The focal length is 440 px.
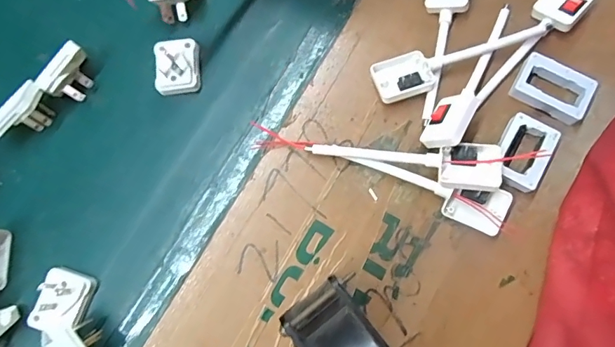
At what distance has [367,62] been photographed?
0.391 meters

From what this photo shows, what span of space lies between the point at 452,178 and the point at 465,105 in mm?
60

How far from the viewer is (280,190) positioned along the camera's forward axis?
376 millimetres

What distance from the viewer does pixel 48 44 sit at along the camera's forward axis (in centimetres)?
41.4

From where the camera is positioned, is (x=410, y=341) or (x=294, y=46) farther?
(x=294, y=46)

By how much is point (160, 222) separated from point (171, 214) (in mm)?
11

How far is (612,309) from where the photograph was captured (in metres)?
0.284

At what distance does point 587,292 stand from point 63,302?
396 millimetres

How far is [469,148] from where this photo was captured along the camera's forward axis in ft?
1.153

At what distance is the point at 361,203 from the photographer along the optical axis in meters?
0.370

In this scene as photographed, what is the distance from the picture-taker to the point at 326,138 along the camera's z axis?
38.2cm

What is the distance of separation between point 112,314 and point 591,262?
14.63 inches

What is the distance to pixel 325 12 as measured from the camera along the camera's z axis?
41.1cm

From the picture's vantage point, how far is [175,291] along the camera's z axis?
0.365 m

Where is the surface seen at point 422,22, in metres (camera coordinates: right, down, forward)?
(0.106, -0.138, 0.397)

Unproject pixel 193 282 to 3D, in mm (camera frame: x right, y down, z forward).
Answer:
(-93, 89, 364)

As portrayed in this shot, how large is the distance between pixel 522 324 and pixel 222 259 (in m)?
0.246

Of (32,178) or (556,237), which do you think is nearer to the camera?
(556,237)

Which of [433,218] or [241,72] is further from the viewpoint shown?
[241,72]

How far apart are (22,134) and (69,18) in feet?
0.381

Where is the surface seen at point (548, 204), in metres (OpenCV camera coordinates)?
(0.203, 0.026, 0.361)
